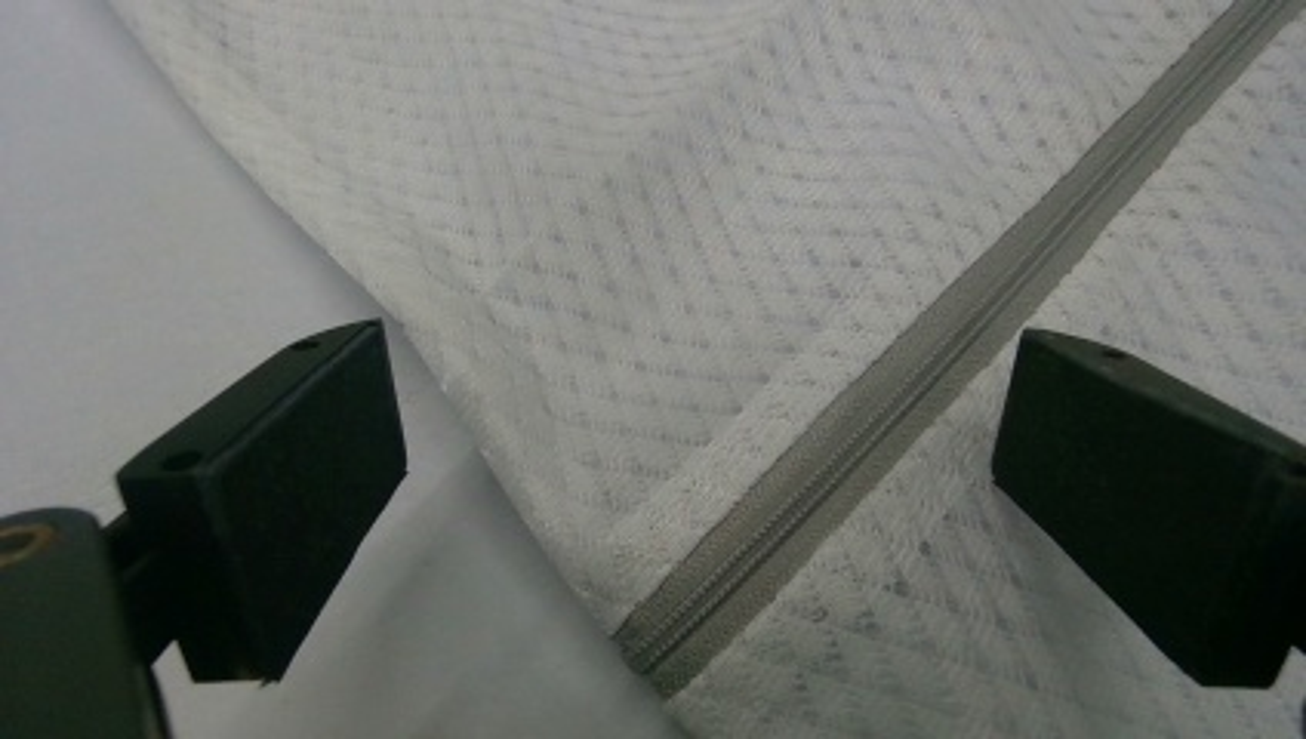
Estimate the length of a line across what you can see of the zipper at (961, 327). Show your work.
Real size: about 1.4 cm
Edge pixels: (936, 303), (991, 356)
Size in the image = sqrt((991 - 936)^2 + (356 - 303)^2) = 76 px
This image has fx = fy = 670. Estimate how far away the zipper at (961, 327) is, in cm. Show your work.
Distance from the camera = focal length * real size / size in the image = 670 * 1.4 / 76 = 12.3 cm
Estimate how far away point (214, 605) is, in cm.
6.7
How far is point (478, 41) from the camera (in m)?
0.160
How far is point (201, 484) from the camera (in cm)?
6.2
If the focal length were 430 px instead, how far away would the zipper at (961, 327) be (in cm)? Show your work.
Distance from the camera = focal length * real size / size in the image = 430 * 1.4 / 76 = 7.9 cm
